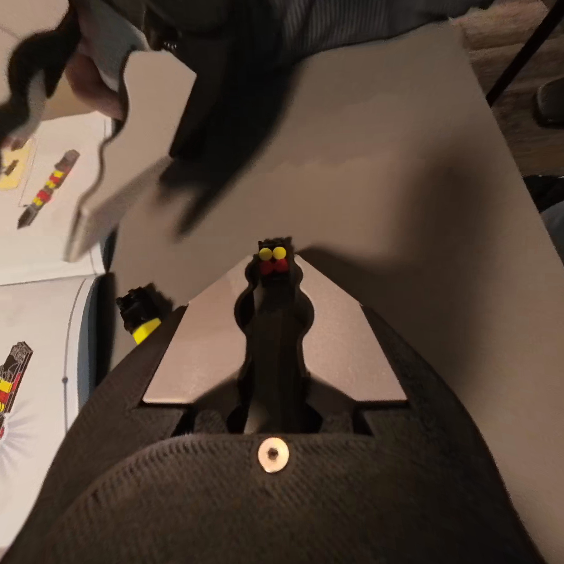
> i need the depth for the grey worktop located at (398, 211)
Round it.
16cm
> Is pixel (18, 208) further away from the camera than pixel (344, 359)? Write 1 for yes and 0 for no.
1
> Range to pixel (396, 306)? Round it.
15cm
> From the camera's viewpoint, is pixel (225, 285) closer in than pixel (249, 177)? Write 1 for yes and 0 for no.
1
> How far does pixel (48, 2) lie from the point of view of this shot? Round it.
9cm
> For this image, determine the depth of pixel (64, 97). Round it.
20cm
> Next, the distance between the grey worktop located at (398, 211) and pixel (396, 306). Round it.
6cm
